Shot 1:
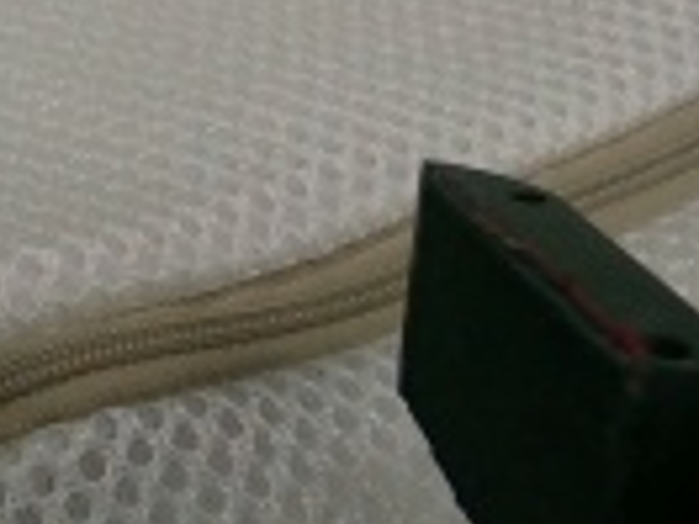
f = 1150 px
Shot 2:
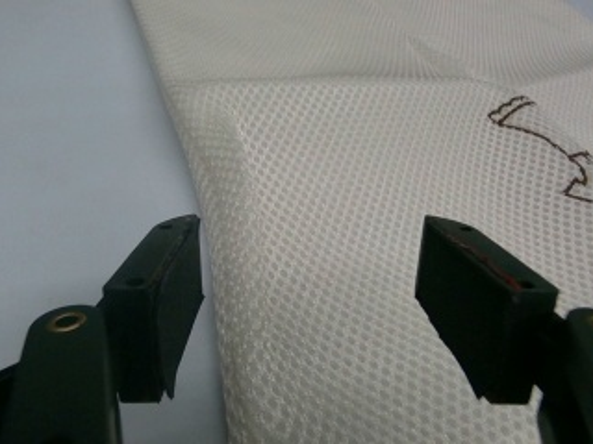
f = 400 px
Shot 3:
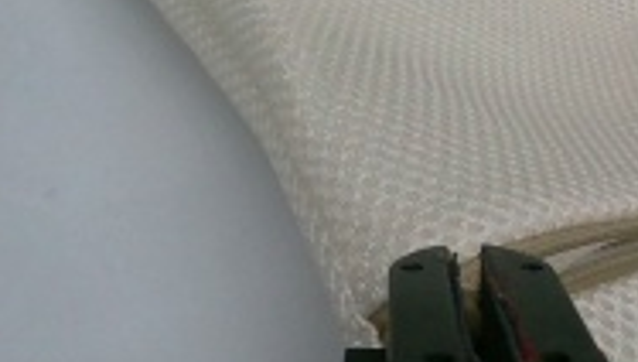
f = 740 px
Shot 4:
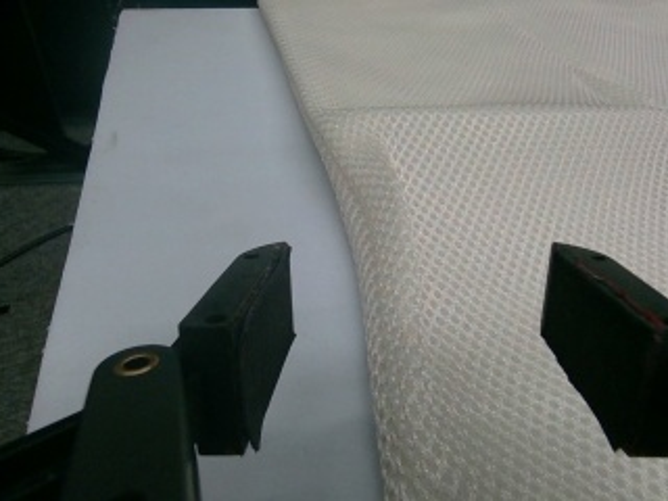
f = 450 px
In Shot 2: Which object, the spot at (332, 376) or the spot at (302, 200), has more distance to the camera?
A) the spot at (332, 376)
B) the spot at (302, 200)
B) the spot at (302, 200)

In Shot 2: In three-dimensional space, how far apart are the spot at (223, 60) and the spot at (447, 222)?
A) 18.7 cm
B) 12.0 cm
A) 18.7 cm

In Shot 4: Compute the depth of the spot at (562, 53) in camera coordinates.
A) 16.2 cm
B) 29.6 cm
B) 29.6 cm

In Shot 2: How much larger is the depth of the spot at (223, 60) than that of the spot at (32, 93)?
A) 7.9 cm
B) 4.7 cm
B) 4.7 cm

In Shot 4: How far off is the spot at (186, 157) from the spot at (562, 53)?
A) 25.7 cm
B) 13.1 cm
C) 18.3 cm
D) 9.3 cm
A) 25.7 cm

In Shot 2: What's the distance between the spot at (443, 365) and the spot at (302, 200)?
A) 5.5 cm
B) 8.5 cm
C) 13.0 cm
B) 8.5 cm

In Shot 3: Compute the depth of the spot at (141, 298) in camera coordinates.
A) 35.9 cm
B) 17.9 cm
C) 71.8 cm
B) 17.9 cm

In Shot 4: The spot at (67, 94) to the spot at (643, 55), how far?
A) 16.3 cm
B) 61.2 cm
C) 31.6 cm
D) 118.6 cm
D) 118.6 cm

